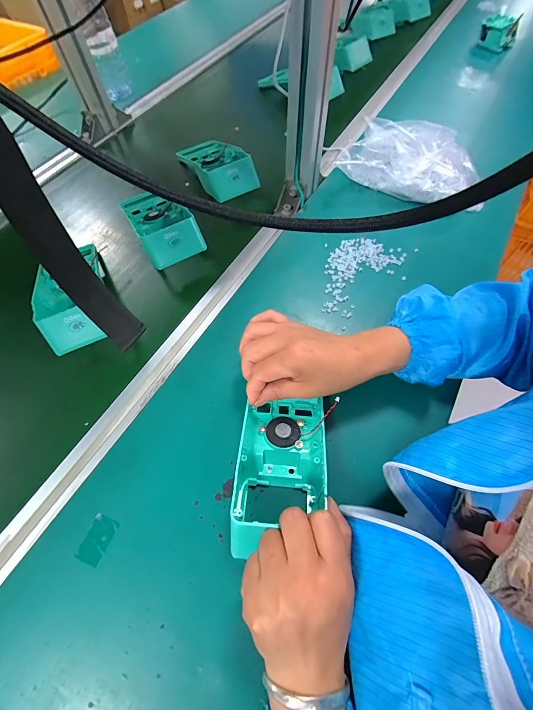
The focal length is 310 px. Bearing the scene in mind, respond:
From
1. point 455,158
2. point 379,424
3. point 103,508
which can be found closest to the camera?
point 103,508

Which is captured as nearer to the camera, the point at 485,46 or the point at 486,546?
the point at 486,546

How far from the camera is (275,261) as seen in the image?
1.418ft

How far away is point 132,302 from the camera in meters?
0.45

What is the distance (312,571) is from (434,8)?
55.75 inches

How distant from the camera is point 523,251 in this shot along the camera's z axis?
3.301 feet

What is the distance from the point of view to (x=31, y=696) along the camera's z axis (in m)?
0.24

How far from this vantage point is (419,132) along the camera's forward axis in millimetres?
489

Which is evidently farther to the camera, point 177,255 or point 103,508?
point 177,255

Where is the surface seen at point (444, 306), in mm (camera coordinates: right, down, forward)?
(177, -48, 309)

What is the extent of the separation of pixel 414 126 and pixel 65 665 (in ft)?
2.51

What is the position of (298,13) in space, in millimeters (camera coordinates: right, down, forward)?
(33, -353, 321)

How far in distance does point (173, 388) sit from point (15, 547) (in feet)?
0.68

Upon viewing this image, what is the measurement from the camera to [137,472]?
317 millimetres

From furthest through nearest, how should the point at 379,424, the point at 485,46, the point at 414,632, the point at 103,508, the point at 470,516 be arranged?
the point at 485,46, the point at 379,424, the point at 103,508, the point at 470,516, the point at 414,632

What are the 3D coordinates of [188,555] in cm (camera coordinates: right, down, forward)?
(-7.2, 18.6, 28.8)

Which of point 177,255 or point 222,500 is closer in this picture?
point 222,500

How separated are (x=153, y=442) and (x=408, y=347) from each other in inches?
11.07

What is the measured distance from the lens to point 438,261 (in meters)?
0.46

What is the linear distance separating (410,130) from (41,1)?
1.940 feet

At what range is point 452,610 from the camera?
0.20m

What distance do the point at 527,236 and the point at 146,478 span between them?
1.24 metres

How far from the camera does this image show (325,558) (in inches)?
8.41
